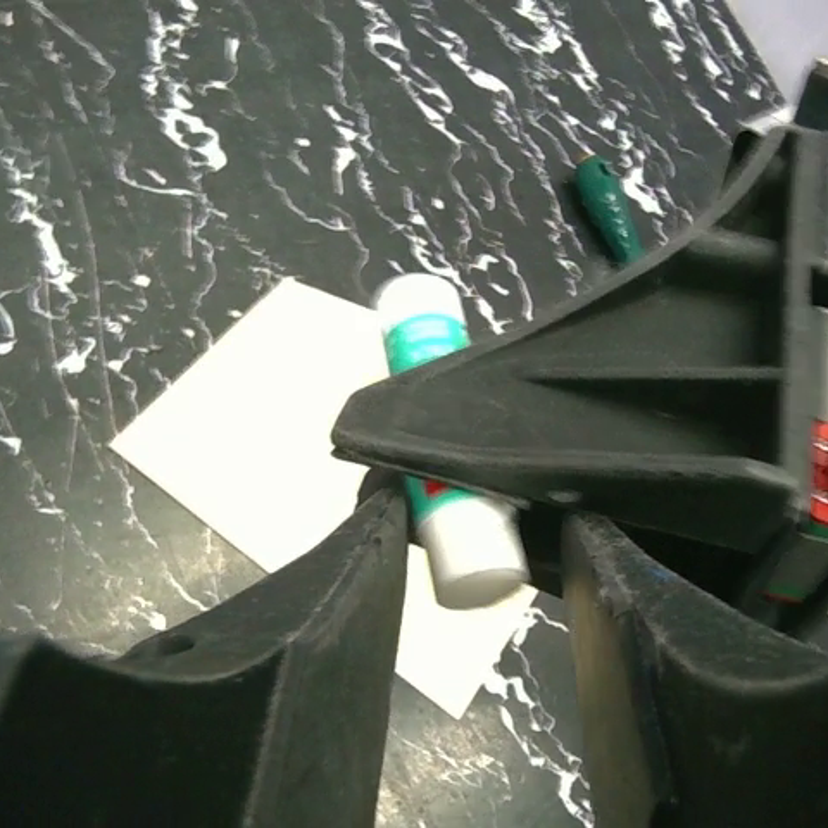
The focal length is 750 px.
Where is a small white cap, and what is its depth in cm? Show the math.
Location: (468, 530)
Opposite edges: (459, 499), (489, 605)
Apparent size = sqrt((489 - 459)^2 + (605 - 499)^2) = 110 px
Actual size: about 2.0 cm
Depth = focal length * actual size / apparent size = 750 * 2.0 / 110 = 13.6 cm
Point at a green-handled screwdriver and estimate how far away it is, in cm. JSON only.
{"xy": [601, 190], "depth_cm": 51.9}
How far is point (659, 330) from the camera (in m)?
0.147
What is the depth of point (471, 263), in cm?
47.9
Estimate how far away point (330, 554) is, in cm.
10.8
